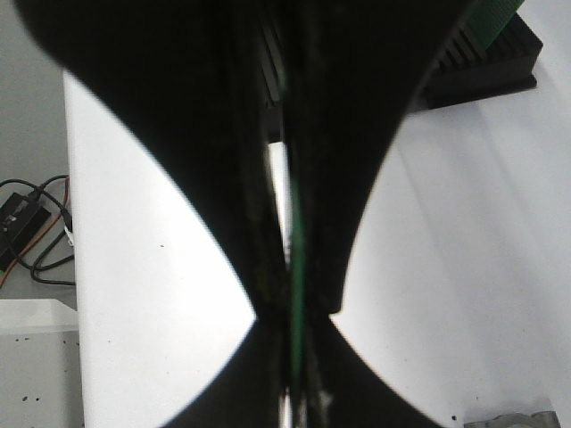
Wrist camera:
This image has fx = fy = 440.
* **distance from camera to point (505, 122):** 338 mm
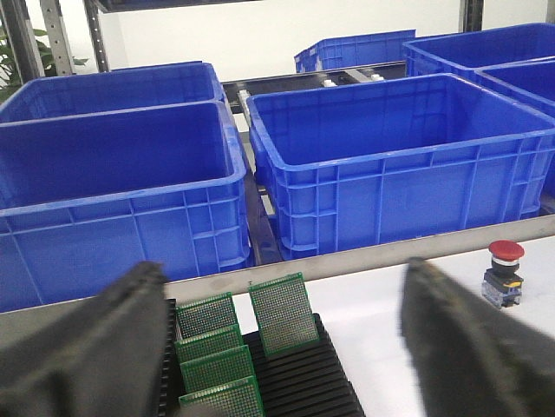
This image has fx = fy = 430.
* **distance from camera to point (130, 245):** 547 mm
